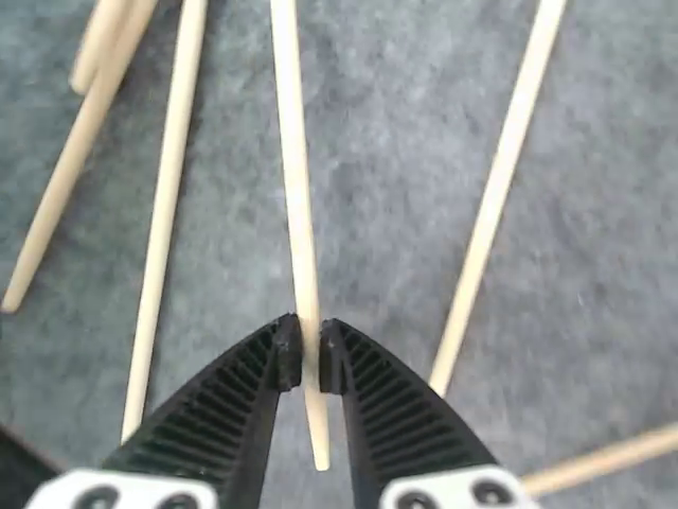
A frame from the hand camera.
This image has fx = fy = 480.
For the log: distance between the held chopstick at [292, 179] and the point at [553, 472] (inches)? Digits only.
5.4
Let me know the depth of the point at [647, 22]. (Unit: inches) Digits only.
4.9
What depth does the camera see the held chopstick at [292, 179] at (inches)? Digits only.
5.3
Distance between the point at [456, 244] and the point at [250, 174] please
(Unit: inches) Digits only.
2.5
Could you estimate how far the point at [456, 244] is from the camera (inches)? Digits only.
5.7
